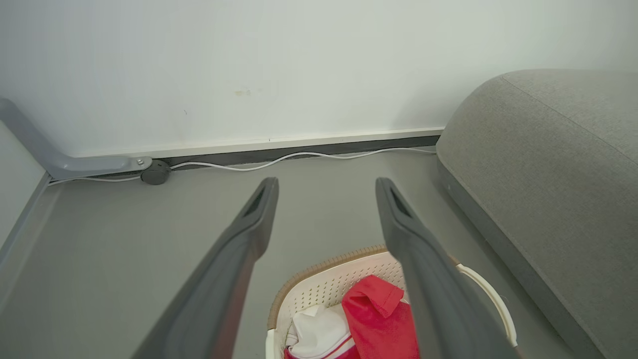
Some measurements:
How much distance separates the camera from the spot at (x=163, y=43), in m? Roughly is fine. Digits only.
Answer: 0.38
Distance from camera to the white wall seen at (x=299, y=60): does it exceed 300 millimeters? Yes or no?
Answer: yes
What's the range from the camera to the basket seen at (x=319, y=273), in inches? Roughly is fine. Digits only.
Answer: 12
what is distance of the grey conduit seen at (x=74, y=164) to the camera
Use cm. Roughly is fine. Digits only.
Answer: 43
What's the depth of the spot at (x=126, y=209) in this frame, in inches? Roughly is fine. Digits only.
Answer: 18
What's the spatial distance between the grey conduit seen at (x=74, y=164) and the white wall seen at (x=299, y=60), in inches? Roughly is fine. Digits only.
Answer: 18
